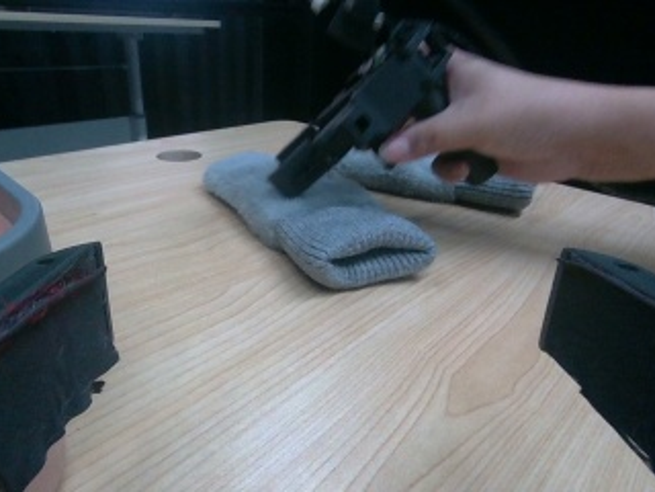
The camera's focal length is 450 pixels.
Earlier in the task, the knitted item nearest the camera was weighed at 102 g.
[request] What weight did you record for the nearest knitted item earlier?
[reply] 102 g
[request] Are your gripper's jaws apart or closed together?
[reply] Apart
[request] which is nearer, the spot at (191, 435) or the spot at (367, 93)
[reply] The spot at (191, 435).
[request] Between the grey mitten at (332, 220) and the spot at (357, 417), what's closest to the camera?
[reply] The spot at (357, 417).
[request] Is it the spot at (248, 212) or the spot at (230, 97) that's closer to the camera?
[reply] The spot at (248, 212).
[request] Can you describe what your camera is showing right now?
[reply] A hand holds a black gripper-like device over grey knitted items on a light wooden table, with my own dark gripper jaws at the left and right edges.
